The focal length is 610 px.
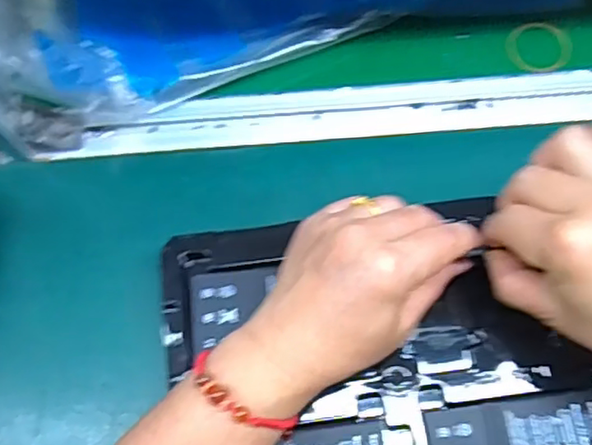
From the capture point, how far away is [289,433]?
34.4cm

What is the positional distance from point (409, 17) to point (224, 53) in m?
0.144

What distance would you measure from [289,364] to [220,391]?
1.39 inches

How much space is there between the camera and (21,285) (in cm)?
42.1

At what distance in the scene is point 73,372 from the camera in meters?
0.397

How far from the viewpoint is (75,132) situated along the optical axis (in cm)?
45.5

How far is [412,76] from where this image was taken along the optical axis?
472 mm

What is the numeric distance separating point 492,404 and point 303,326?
128mm

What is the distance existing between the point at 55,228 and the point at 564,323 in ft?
1.110

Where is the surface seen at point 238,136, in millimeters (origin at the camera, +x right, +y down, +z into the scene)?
(-41, -63, 463)

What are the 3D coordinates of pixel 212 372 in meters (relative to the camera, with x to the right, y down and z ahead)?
(-0.041, 0.075, 0.304)

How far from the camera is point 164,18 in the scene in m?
0.457

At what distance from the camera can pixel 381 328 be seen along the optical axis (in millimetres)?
297

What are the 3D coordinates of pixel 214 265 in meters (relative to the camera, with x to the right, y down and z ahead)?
(-0.049, 0.027, 0.379)

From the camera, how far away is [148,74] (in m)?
0.442

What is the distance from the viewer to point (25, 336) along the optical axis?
40.5cm
